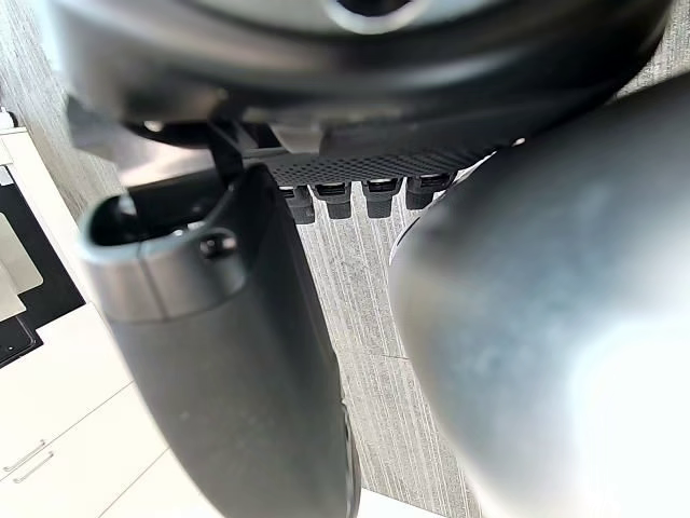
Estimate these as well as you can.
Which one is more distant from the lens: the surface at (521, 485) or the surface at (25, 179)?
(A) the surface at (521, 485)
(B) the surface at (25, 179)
(B)
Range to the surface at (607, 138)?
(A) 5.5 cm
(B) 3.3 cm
(A)
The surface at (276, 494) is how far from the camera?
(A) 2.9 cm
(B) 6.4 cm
(B)
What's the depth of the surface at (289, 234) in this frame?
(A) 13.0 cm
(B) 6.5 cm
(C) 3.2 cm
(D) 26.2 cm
(B)
